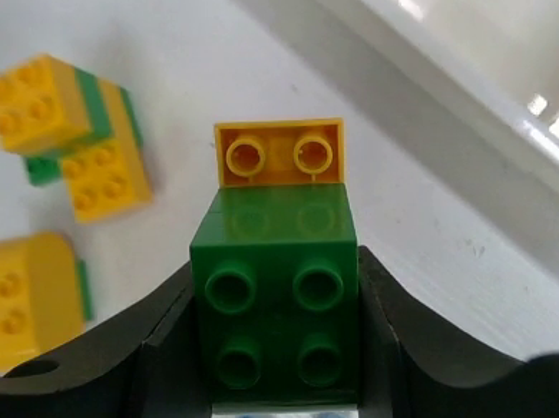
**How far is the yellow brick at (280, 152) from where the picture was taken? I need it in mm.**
142 millimetres

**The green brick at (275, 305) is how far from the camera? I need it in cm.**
11.0 centimetres

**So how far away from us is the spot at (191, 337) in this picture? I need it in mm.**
106 millimetres

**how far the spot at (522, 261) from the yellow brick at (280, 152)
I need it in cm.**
15.5 centimetres

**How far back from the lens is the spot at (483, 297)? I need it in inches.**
9.9 inches

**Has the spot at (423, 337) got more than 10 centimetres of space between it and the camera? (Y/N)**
N

